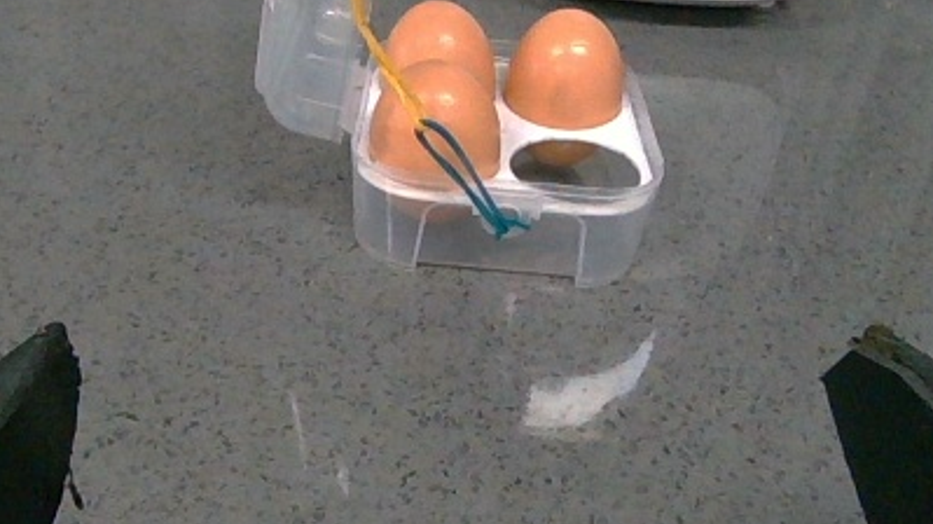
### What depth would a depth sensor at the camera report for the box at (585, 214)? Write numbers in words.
twenty-nine centimetres

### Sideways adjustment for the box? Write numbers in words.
right six centimetres

